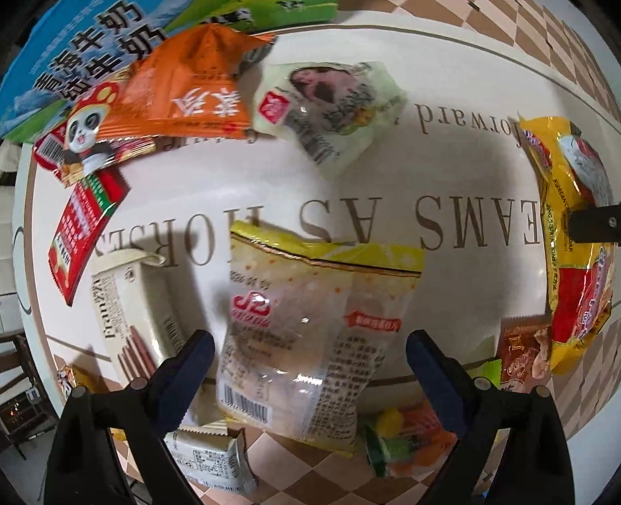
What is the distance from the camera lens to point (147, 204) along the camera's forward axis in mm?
119

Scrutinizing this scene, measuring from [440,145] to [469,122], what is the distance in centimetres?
2.9

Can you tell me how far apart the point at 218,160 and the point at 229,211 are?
0.029 metres

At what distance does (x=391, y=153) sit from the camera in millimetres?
107

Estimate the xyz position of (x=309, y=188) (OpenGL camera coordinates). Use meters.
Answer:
(0.000, 0.030, -0.112)

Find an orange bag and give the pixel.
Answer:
(195,88)

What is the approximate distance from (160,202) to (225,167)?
4.3cm

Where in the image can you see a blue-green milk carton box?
[107,40]

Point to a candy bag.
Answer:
(404,442)

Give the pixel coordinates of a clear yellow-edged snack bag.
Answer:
(307,341)

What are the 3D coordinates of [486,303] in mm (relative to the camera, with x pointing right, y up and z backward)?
(98, -28, -110)

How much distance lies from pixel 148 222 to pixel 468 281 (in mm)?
179

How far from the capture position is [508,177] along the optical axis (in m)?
0.103

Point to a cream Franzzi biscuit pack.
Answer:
(135, 313)

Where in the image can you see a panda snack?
(86,136)

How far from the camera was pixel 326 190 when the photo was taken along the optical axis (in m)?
0.111

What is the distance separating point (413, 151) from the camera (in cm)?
10.6

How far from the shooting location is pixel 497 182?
0.105 m

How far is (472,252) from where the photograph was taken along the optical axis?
0.358 feet

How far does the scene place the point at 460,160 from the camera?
10.5 cm
